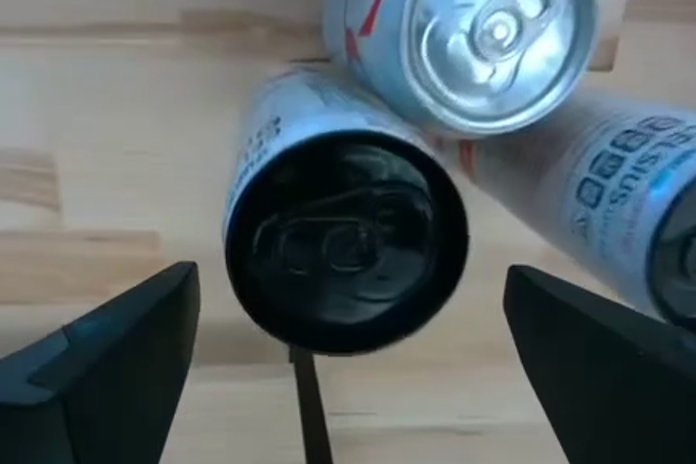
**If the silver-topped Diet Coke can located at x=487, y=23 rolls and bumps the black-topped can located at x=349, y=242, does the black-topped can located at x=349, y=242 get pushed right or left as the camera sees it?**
left

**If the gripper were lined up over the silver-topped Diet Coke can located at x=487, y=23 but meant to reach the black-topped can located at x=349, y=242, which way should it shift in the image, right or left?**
left

